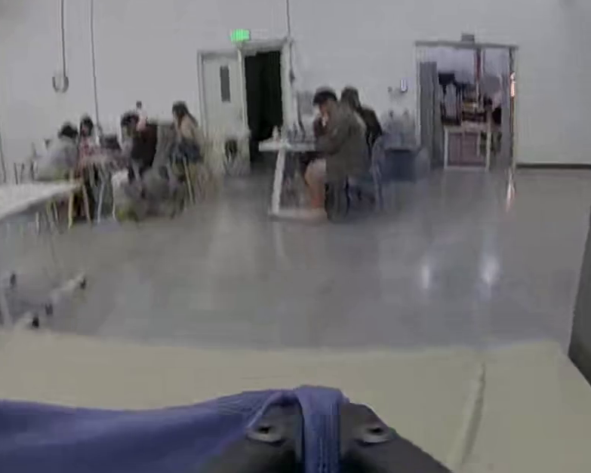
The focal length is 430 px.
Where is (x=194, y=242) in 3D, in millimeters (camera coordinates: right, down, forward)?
(-928, 58, 3870)

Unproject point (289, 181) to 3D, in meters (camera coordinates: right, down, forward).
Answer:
(-0.067, -0.593, 4.597)

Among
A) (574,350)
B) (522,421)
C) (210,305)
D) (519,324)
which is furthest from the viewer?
(210,305)

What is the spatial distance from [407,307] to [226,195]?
3639mm

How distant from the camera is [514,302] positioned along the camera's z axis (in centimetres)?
241.3

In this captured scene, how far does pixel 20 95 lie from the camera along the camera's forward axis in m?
6.885

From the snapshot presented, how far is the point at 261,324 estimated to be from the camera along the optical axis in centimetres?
239.4

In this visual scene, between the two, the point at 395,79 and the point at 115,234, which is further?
the point at 395,79

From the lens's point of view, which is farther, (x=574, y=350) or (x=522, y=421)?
(x=574, y=350)

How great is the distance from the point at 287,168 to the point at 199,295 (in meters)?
2.175

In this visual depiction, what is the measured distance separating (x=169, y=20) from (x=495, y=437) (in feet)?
23.925

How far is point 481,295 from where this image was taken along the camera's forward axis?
255.1cm

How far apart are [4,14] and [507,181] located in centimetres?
956.7

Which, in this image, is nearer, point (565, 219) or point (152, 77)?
point (565, 219)

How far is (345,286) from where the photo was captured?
9.315 feet

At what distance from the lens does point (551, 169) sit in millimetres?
6487

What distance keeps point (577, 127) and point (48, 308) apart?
7.787 meters

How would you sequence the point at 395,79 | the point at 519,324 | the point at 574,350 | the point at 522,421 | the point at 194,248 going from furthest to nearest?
the point at 395,79
the point at 194,248
the point at 519,324
the point at 574,350
the point at 522,421

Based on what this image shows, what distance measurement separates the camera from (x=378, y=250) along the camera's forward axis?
3467 millimetres

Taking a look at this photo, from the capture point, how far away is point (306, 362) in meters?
1.161

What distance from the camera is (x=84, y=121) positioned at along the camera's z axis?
18.939 ft

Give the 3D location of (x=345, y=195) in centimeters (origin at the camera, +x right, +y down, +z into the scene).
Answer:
(53.6, -44.7, 458.1)

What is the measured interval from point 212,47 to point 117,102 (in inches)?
76.05
